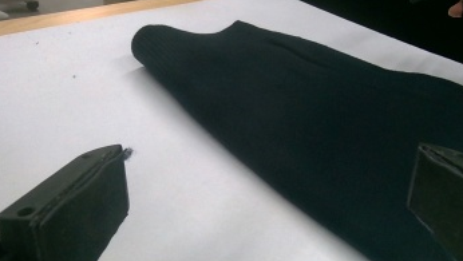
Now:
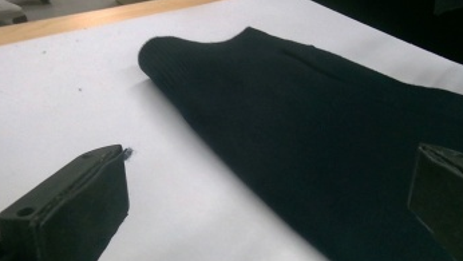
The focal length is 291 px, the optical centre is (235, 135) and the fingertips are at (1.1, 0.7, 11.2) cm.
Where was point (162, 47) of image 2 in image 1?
[155, 35]
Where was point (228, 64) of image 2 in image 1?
[219, 52]
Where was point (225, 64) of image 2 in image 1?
[216, 52]
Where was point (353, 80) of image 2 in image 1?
[340, 67]
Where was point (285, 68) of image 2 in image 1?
[274, 57]
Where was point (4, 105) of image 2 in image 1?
out of view
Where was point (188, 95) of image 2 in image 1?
[181, 78]
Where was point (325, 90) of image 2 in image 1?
[313, 75]
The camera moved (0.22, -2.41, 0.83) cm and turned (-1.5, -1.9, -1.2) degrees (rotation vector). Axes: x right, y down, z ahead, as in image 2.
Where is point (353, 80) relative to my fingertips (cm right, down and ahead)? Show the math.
Same point in image 1: (340, 67)
Lens distortion: small
With the camera's turn undone = (340, 67) rotated by (1.5, 1.9, 1.2) degrees = (353, 60)
Shift in y = 60 - 80 = -20 px
Pixels from centre = 60 - 135 = -75 px
Depth = (focal length · move down - pixels from centre · move ahead) / shift = (291 · (-2.41) - (-75) · 0.83) / (-20) = (-701.31 - (-62.25)) / (-20) = -639.06 / (-20) = 32.0 cm
Right of the camera = (x - centre x) · depth / focal length = (353 - 235) · 32.0 / 291 = 13.0 cm
Down from the camera = (y - centre y) · depth / focal length = (80 - 135) · 32.0 / 291 = -6.0 cm
Offset = (right, down, depth) - fingertips = (13.0, -6.0, 32.0) - (1.1, 0.7, 11.2) = (11.9, -6.7, 20.8) cm
Between the fingers? no
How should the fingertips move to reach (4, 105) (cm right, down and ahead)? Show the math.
Same point in image 1: out of view, so can't triangulate
Depth by eye ≈ 24.8 cm
Right of the camera ≈ -20.0 cm
Down from the camera ≈ -2.7 cm
Offset = (right, down, depth) - fingertips = (-20.0, -2.7, 24.8) - (1.1, 0.7, 11.2) = (-21.1, -3.4, 13.6) cm
Between the fingers? no
